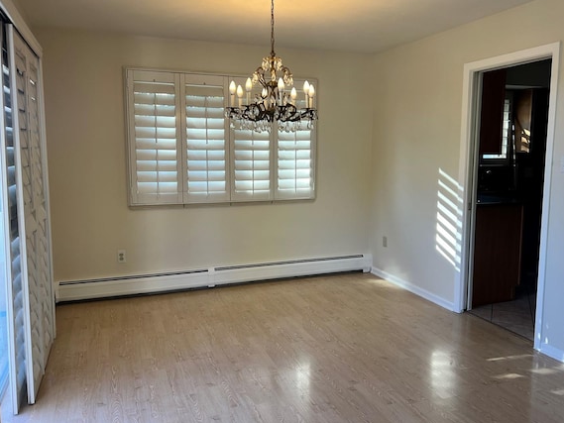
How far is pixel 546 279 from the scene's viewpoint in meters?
3.14

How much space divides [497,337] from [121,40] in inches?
162

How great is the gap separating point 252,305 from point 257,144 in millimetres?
1646

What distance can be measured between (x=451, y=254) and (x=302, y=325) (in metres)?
1.50

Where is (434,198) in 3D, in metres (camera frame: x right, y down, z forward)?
(1.43, -0.12, 4.21)

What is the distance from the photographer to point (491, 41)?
11.5ft

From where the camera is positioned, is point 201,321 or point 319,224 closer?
point 201,321

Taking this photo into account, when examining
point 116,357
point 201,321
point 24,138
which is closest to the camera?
point 24,138

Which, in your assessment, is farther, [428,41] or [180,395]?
[428,41]

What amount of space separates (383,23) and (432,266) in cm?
225

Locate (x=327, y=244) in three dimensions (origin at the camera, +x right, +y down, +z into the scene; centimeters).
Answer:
(52, 37, 518)

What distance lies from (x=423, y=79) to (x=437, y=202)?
3.87 ft

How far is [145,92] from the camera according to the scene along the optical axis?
428cm

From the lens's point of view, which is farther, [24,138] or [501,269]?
[501,269]

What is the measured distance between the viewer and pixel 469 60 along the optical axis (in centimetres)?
373

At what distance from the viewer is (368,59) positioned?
503 centimetres

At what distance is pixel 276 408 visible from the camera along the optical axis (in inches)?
101

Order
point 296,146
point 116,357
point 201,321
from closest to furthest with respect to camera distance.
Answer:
1. point 116,357
2. point 201,321
3. point 296,146

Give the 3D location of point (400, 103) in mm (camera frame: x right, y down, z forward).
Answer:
(1225, -1112, 4625)

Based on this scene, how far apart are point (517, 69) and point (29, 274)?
17.6 feet

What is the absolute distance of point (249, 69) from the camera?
15.2 feet

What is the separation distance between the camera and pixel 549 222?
3097 mm

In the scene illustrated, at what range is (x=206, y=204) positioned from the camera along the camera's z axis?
4.62 m
